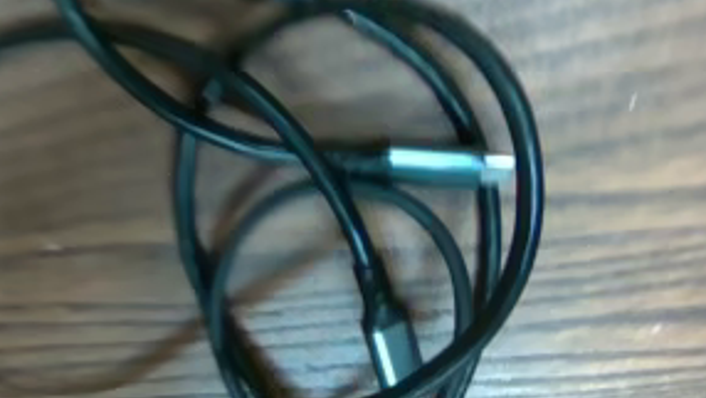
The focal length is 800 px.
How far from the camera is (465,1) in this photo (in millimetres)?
173

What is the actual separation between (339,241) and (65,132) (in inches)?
2.64

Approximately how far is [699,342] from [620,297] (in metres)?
0.024

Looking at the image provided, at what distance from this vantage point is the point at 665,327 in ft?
0.655

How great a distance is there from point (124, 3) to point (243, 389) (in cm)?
9.4

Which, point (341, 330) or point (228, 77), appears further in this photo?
point (341, 330)

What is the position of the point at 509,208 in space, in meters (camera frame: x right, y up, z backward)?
(0.035, -0.002, -0.187)

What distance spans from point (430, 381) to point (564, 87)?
0.072 meters

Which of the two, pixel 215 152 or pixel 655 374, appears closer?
pixel 215 152

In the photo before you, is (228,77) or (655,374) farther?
(655,374)

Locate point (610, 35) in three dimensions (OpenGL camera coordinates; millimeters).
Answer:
(55, 35, -178)

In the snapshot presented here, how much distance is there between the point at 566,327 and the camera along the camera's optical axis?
0.649ft

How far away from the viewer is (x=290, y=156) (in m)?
0.177

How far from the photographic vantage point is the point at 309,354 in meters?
0.196

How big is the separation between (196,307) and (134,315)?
0.015 metres

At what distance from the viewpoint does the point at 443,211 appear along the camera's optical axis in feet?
0.614

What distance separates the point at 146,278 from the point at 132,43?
0.181 feet

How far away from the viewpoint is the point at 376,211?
0.186 meters

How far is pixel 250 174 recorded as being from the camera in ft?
0.595

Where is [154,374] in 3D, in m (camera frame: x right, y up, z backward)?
(-0.049, -0.043, -0.195)

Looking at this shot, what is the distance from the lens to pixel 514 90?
0.585 feet
